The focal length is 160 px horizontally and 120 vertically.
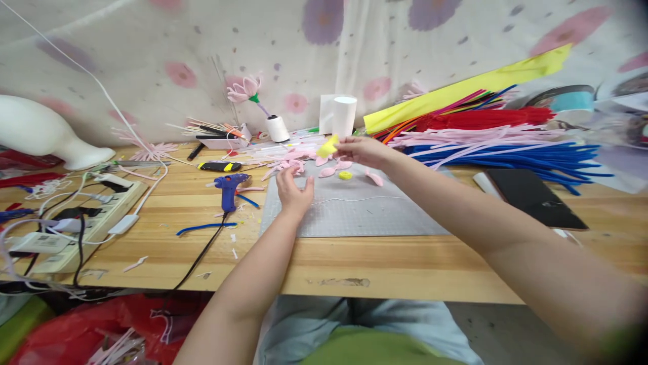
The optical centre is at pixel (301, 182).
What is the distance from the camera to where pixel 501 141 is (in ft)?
1.226

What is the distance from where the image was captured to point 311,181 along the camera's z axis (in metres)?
0.321

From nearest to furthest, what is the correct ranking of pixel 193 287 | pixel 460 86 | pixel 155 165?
1. pixel 193 287
2. pixel 460 86
3. pixel 155 165

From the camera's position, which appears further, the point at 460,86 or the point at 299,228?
the point at 460,86

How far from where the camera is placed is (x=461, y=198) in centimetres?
21.9

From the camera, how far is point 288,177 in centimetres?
31.6

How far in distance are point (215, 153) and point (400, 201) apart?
59.9cm

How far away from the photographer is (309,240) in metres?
0.311

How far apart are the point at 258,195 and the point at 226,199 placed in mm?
75

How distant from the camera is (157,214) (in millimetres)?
411

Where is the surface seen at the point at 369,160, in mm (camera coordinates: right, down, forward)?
(127, -55, 298)

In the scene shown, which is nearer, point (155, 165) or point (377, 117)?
point (377, 117)

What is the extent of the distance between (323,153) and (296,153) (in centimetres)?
15.5

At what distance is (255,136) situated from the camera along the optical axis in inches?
23.89

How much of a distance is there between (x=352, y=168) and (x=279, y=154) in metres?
0.228

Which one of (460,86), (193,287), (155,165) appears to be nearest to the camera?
(193,287)

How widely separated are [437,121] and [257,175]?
18.99 inches

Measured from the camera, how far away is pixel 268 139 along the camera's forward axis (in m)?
0.571

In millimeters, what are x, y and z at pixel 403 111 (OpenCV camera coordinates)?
(298, -272, 466)

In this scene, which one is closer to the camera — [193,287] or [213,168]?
[193,287]

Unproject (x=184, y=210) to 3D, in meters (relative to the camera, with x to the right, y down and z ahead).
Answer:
(-0.295, 0.096, 0.409)

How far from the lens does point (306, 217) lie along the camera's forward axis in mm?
347

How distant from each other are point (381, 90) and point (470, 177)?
1.242ft
